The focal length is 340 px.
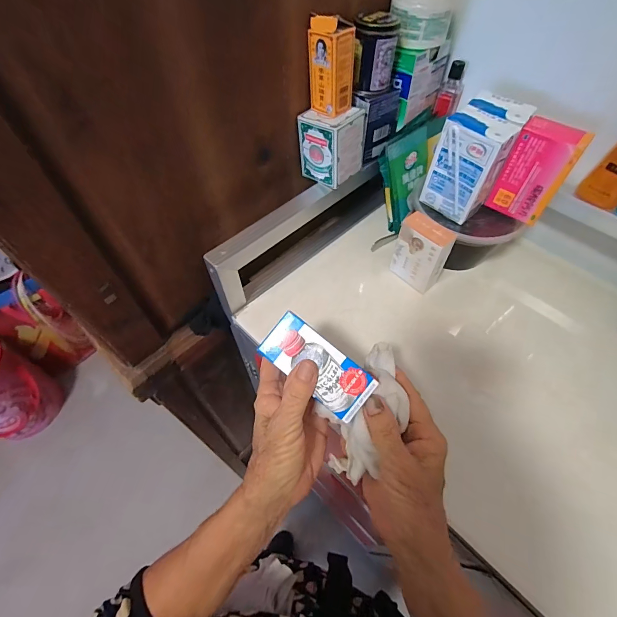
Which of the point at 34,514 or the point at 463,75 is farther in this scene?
the point at 34,514

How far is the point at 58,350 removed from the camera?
4.437 ft

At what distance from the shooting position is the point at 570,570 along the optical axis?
300mm

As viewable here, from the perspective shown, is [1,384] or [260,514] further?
[1,384]

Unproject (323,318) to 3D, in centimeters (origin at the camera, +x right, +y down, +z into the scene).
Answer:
(1.8, 1.2, 42.9)

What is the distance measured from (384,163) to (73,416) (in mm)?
1542

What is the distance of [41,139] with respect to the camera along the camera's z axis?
0.798 ft

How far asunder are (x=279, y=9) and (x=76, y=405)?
1559mm

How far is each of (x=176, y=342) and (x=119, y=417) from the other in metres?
1.26

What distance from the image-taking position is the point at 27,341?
1.28 metres

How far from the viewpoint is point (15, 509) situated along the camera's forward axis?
1.29 metres

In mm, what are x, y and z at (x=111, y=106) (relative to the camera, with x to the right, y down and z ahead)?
(-150, -155, 261)

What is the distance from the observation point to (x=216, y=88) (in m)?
0.32

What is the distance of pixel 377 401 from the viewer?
0.869 ft

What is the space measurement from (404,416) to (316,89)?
13.84 inches

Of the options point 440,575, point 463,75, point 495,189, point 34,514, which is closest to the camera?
point 440,575

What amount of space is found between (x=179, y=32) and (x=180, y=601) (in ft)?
1.46

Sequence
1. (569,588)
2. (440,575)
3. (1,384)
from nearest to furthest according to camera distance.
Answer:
(440,575)
(569,588)
(1,384)

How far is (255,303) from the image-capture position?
1.436 feet

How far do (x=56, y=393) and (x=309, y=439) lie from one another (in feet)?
4.72

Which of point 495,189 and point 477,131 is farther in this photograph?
point 495,189

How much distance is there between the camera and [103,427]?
143.9 cm

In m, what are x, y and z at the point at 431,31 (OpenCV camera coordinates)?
(0.139, -0.312, 0.384)
